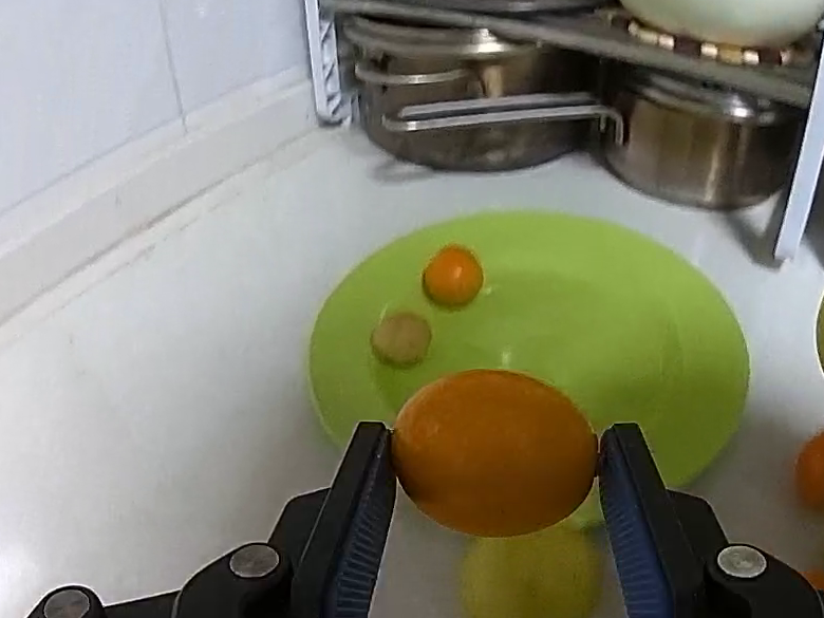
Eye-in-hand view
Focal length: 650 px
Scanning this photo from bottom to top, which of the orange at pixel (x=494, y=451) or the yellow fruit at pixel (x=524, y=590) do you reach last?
The orange
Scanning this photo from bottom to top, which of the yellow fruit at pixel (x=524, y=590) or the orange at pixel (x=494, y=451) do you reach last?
The orange
